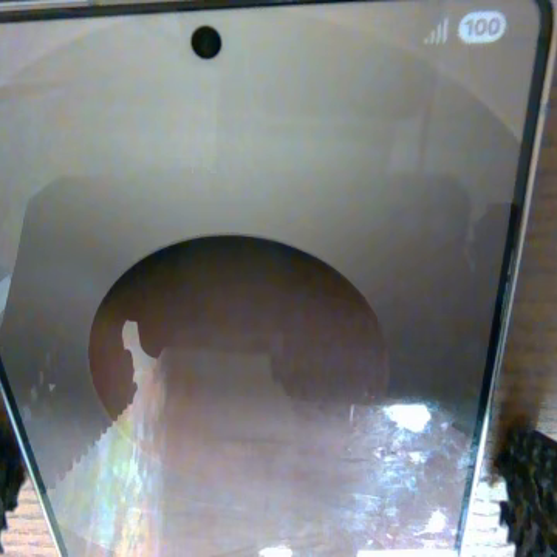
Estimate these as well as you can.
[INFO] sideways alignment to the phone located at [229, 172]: Left: 5 millimetres.
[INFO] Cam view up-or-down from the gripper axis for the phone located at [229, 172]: Up.
